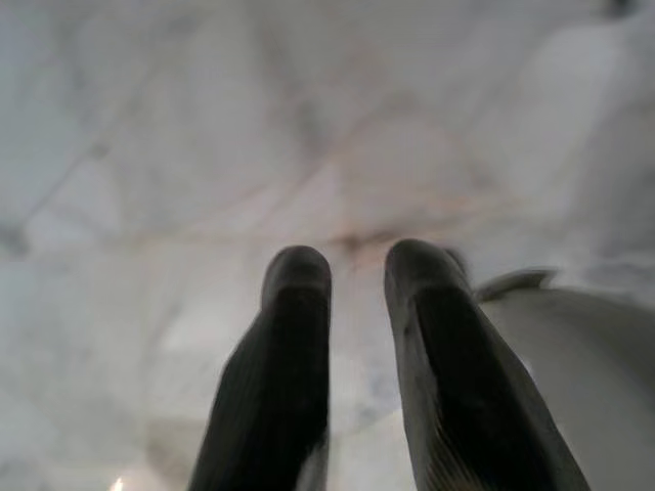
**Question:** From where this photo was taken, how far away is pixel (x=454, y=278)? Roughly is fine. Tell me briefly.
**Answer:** The z-distance from the camera to pixel (x=454, y=278) is 8 centimeters.

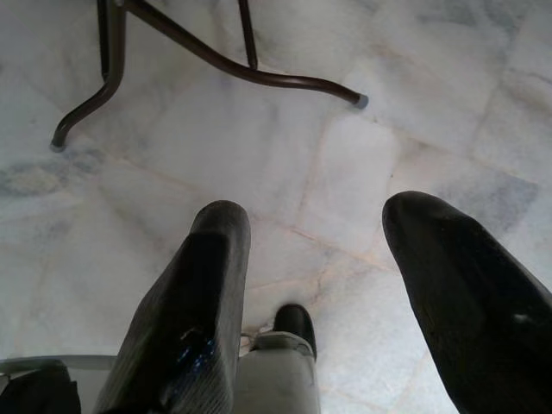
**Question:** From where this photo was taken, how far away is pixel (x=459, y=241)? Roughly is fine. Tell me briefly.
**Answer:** The z-distance from the camera to pixel (x=459, y=241) is 7 centimeters.

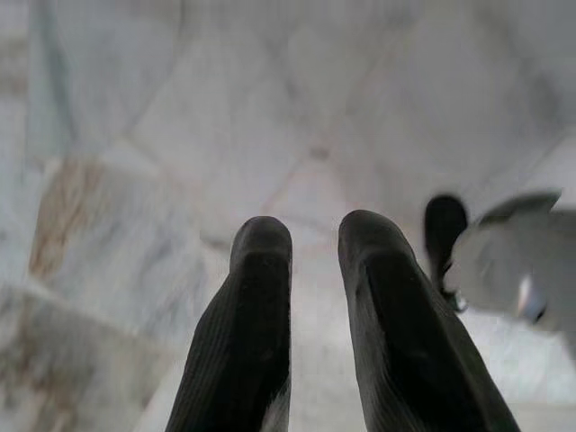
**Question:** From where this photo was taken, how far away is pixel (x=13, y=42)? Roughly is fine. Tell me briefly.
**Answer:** The z-distance from the camera to pixel (x=13, y=42) is 84 centimeters.

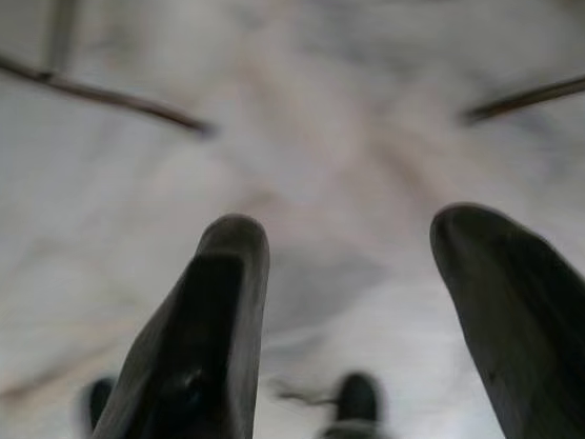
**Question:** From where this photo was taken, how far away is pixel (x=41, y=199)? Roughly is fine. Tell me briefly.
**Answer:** The z-distance from the camera to pixel (x=41, y=199) is 81 centimeters.

